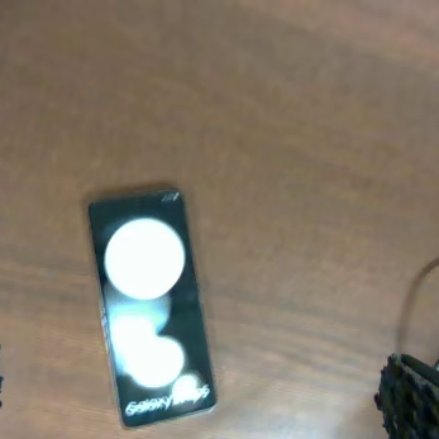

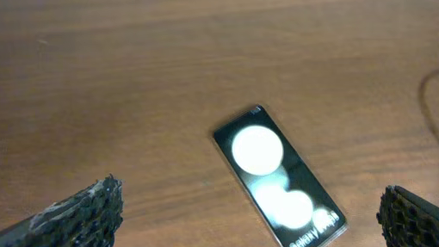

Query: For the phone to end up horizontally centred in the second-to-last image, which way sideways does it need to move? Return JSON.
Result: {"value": "right"}
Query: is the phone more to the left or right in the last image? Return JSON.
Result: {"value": "right"}
